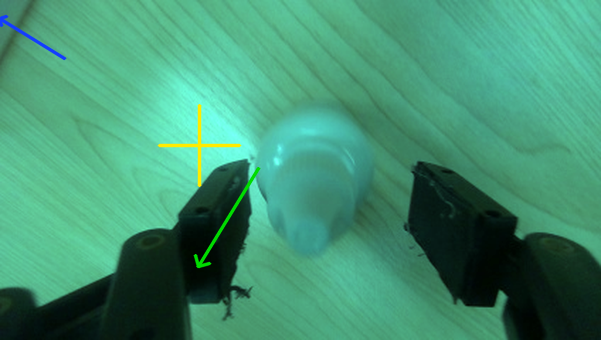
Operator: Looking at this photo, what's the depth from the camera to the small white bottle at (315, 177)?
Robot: around 0.072 m
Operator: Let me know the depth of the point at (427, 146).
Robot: around 0.124 m
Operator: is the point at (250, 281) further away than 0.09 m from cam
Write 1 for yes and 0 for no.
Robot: 1
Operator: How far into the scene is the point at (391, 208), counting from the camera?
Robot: around 0.133 m
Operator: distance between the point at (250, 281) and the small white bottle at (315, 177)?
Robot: around 0.095 m
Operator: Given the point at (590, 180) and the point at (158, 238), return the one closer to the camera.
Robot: the point at (158, 238)
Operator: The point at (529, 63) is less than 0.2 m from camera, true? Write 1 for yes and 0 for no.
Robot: 1
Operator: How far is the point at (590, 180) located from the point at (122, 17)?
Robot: around 0.197 m
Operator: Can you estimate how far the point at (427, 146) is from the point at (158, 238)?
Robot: around 0.103 m
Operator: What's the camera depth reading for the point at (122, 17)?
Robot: around 0.118 m
